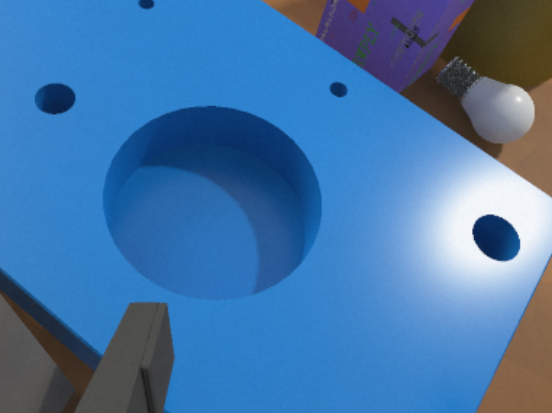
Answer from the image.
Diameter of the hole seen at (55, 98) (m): 0.009m
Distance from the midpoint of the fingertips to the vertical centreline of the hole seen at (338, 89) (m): 0.071m
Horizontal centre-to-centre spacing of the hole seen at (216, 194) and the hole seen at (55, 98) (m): 0.046m
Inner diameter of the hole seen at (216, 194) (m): 0.050m
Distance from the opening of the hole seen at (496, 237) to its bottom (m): 0.014m
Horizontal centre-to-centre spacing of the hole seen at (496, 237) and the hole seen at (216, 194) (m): 0.069m
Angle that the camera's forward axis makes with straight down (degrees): 29°
